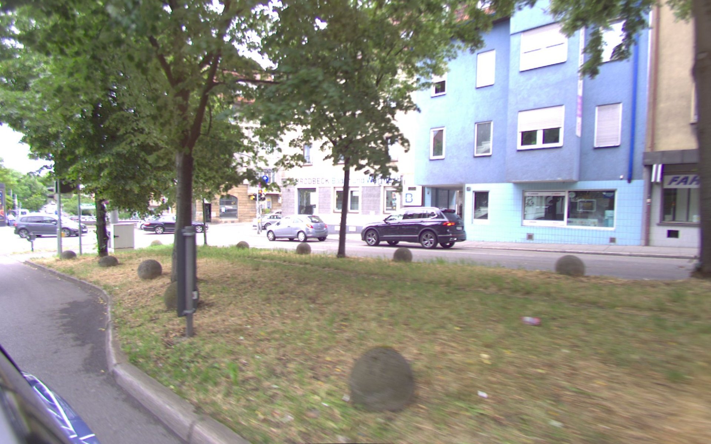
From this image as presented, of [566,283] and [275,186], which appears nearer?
[566,283]

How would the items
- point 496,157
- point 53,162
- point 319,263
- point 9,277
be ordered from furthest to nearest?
point 496,157 > point 53,162 > point 9,277 > point 319,263

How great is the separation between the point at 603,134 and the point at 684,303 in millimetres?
12704

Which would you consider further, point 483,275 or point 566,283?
point 483,275

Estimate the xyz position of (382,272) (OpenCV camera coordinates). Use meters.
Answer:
(0.67, 1.03, 7.53)

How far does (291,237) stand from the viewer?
19841mm

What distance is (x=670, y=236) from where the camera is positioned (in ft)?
44.2

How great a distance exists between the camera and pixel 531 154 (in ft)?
51.2

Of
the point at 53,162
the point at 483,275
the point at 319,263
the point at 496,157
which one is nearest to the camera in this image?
the point at 483,275

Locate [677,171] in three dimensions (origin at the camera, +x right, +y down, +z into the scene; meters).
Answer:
(11.83, -1.74, 13.33)

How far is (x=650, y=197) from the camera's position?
13.8 metres

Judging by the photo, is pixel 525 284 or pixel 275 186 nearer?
pixel 525 284

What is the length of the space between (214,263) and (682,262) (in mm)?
11811

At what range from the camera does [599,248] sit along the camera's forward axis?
1360cm

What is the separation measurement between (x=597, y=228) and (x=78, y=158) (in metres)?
19.4

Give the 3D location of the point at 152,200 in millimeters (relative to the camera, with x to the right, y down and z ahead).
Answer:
(-6618, -665, 12381)

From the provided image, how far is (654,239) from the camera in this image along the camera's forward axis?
45.1 feet

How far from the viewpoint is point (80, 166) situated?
1198 centimetres

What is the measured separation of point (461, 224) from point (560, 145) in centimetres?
509

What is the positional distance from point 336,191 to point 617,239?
16458 mm

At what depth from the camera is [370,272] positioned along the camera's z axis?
25.2 ft

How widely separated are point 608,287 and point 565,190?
39.3ft

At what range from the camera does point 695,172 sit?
1305cm
